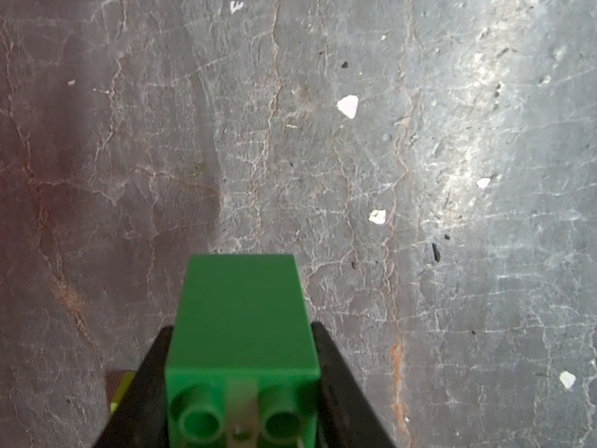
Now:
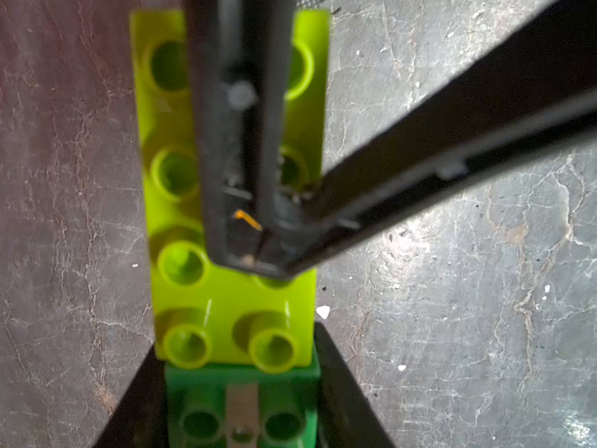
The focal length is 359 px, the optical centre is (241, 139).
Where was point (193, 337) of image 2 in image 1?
moved
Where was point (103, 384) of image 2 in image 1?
[62, 278]
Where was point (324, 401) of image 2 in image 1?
on the gripper
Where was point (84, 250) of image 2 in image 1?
[2, 73]
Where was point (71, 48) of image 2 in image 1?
out of view
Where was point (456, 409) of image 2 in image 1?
[579, 245]
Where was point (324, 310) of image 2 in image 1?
[349, 104]
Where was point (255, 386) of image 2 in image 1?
moved
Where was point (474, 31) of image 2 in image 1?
out of view
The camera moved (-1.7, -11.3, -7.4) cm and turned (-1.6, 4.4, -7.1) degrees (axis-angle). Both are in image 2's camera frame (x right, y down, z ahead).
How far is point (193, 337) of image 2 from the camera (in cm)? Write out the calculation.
In image 1: it moved, so can't triangulate
Estimated depth ≈ 6.8 cm
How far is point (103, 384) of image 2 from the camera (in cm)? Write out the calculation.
In image 1: (62, 278)
Lens distortion: small, but non-square pixels can throw off triangulation
Estimated depth ≈ 25.6 cm
